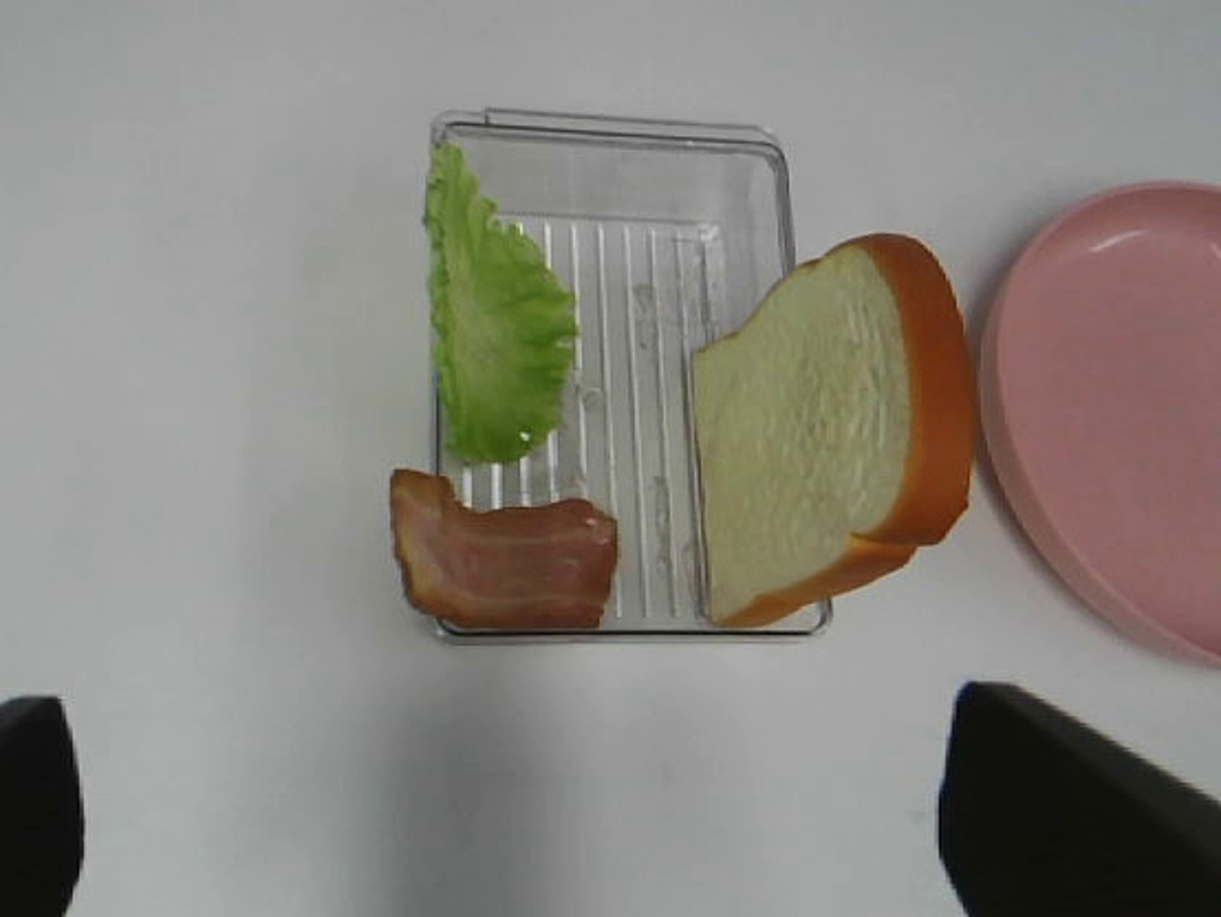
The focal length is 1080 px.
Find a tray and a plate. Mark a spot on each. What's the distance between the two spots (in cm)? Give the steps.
Tray: at (660, 219), depth ≈ 45.2 cm
Plate: at (1100, 351), depth ≈ 46.0 cm
Difference in the image plane ≈ 19.3 cm
Depth difference = 46.0 - 45.2 = 0.8 cm
Distance = √(difference in the image plane² + depth difference²) = √(19.3² + 0.8²) = 19.3 cm
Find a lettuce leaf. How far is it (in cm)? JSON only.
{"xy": [503, 314], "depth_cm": 41.7}
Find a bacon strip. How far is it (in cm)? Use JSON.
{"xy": [512, 567], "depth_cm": 39.0}
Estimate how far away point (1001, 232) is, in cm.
47.9
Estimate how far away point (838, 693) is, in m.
0.405
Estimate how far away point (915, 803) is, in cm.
39.8
